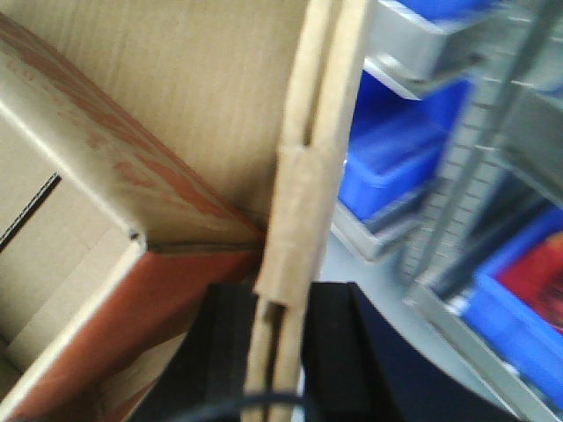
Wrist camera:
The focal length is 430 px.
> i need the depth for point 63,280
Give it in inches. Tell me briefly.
It's roughly 11.4in from the lens.
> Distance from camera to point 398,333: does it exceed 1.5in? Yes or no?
Yes.
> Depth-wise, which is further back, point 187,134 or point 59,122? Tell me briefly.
Point 187,134 lies farther out.
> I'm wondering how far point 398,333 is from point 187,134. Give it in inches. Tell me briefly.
It comes to 7.9in.
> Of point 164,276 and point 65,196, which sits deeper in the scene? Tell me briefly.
point 65,196
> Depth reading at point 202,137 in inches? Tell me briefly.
Its depth is about 10.1in.
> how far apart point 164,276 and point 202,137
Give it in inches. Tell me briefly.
Just about 6.4in.
